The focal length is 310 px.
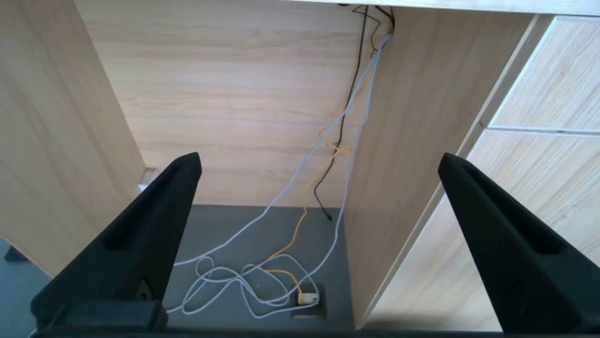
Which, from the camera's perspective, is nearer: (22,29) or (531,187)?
(531,187)

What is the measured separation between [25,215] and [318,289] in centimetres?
78.3

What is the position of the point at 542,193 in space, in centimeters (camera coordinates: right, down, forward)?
(33.7, 2.3, 45.2)

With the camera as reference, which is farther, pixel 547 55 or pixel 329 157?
pixel 329 157

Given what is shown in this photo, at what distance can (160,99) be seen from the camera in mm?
915

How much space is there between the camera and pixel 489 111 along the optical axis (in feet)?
1.211

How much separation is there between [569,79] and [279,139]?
0.764m

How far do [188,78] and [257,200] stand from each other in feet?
1.731

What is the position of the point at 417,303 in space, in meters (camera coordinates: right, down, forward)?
(0.276, 0.300, 0.765)

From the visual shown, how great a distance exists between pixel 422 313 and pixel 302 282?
0.392 m

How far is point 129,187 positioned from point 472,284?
3.184 ft

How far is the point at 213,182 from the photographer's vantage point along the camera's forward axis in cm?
115.9

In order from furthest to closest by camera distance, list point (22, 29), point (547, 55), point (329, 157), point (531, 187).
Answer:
point (329, 157) → point (22, 29) → point (531, 187) → point (547, 55)

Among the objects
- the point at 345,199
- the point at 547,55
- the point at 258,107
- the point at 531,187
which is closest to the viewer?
the point at 547,55

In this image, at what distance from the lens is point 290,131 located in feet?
3.245

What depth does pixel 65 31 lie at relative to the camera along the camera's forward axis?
0.715 meters

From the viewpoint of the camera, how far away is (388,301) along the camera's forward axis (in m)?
0.762

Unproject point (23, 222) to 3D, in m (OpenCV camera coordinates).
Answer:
(-0.548, 0.087, 0.636)

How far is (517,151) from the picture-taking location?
0.393 metres

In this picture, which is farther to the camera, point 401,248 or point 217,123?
point 217,123

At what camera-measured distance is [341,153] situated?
1.039 m

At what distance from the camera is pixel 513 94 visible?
0.336 m

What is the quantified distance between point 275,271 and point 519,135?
86.6cm
